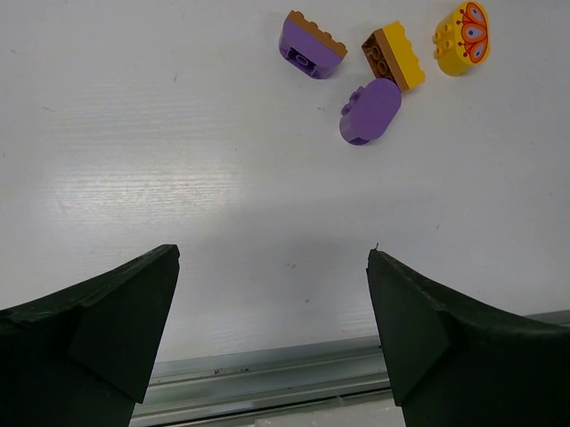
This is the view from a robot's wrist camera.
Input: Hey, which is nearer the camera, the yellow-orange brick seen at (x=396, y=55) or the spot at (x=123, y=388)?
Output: the spot at (x=123, y=388)
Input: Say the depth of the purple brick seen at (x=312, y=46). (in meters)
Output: roughly 0.318 m
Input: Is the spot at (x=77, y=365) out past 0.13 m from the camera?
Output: no
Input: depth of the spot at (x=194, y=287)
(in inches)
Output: roughly 13.3 in
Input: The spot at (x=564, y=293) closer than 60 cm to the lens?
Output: yes
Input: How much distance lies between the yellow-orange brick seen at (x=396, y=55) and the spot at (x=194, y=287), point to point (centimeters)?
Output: roughly 29.5 cm
